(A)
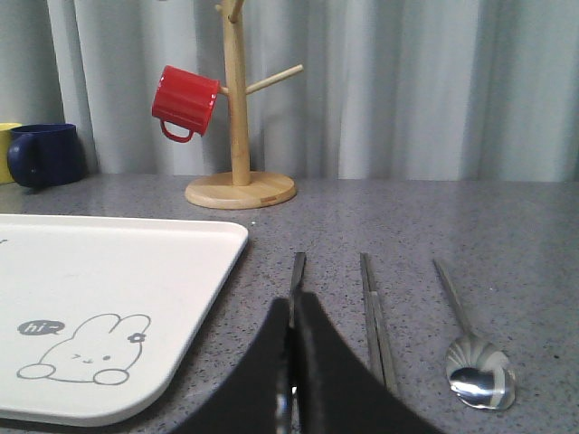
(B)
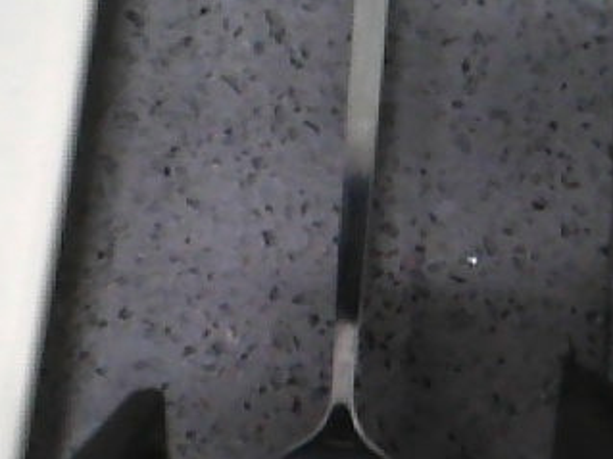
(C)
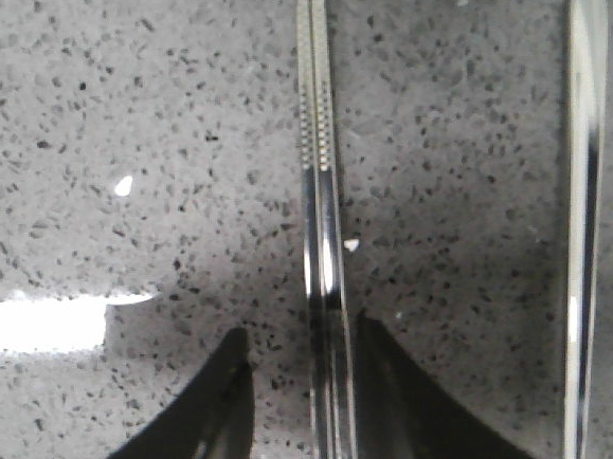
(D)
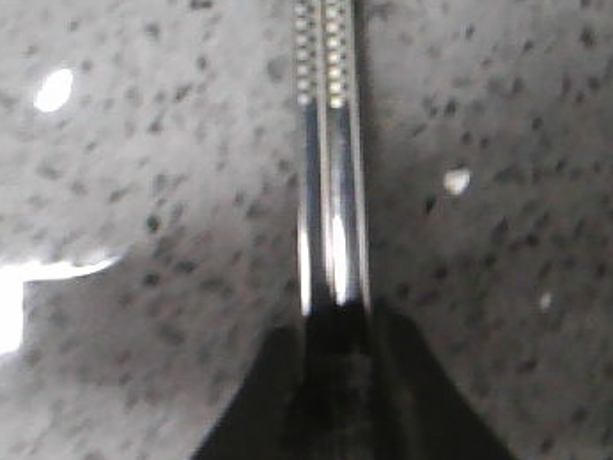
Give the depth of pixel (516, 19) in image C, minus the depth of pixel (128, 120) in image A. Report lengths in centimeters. -57.5
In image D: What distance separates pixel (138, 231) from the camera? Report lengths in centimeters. 12.7
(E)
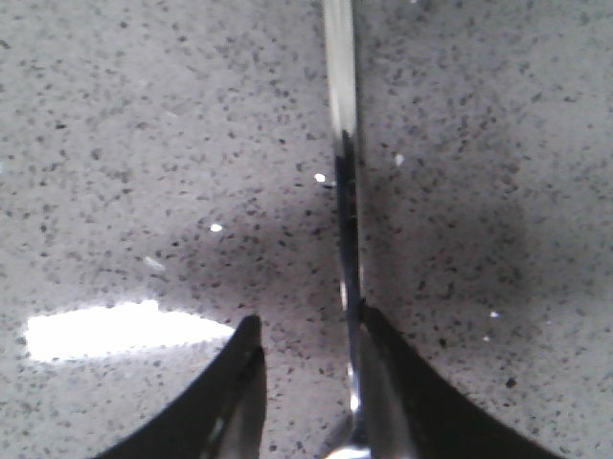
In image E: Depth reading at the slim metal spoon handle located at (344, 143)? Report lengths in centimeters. 15.1
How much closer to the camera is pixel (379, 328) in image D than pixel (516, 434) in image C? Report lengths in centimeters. 2.4
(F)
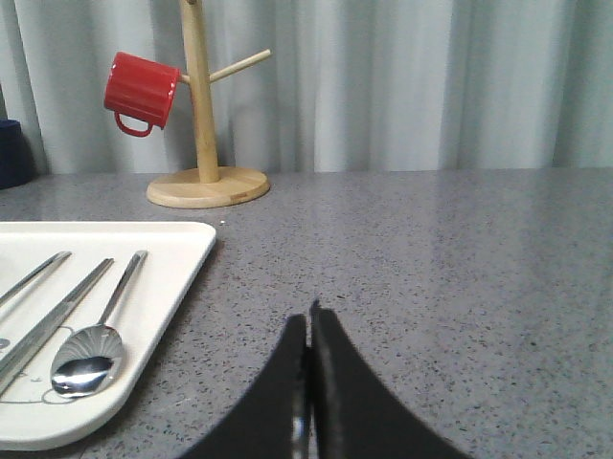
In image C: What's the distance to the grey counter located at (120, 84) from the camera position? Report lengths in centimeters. 12.5
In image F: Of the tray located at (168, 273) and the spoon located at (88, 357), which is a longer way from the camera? tray
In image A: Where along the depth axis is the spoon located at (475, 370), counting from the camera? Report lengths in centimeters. 25.1
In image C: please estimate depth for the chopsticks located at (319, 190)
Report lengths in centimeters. 12.9
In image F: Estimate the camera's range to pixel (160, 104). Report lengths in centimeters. 51.1
